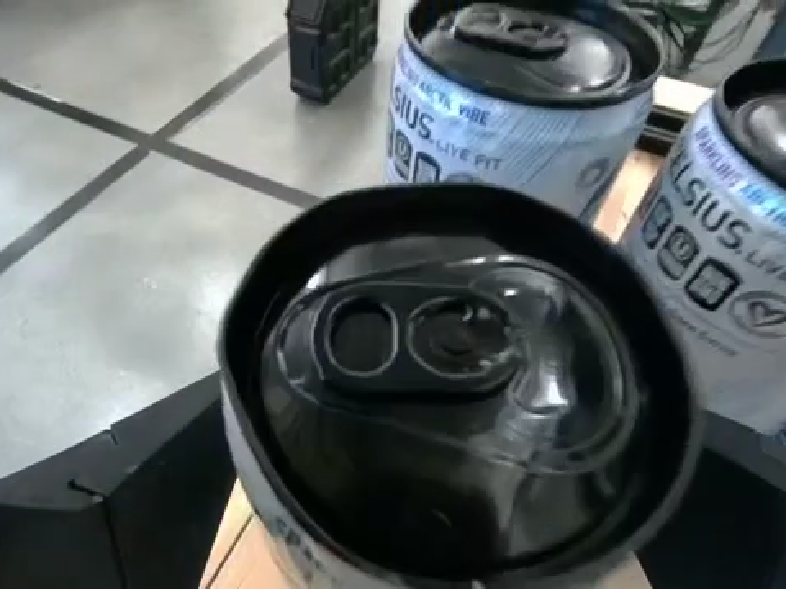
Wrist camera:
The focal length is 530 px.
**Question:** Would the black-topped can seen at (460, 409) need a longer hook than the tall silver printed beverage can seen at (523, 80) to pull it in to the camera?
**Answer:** no

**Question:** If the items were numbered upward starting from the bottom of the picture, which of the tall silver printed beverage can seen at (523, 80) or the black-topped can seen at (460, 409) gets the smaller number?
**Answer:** the black-topped can

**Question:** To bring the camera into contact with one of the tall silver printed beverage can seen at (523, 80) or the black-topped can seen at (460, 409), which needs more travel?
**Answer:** the tall silver printed beverage can

